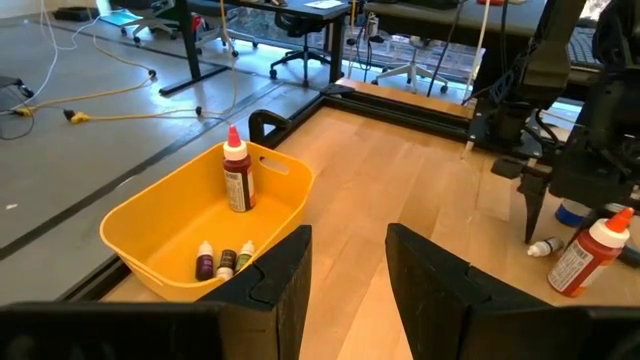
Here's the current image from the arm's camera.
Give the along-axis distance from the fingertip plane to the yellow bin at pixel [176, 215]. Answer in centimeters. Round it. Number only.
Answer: 25
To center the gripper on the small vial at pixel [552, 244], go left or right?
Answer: right
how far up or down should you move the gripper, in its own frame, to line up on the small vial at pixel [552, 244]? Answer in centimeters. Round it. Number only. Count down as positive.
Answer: 16
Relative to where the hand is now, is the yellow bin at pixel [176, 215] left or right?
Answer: left
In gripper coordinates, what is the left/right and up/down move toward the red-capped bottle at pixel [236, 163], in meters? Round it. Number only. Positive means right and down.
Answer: [-0.12, 0.06]
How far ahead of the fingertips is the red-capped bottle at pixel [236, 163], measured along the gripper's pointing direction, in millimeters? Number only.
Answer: 280
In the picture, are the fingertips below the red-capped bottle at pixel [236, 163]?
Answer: yes
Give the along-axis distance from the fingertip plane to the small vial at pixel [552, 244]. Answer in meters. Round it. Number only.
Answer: 0.26
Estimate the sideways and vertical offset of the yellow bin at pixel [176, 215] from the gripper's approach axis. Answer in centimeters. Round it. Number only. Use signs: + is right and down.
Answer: [-19, 11]
